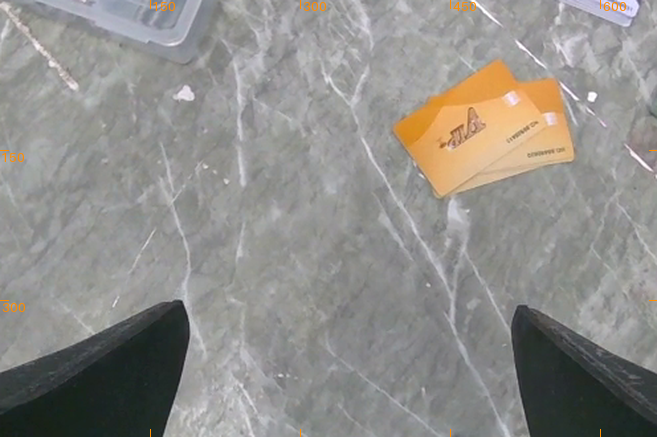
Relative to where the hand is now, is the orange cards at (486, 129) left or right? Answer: right
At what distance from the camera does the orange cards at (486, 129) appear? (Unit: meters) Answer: 0.359
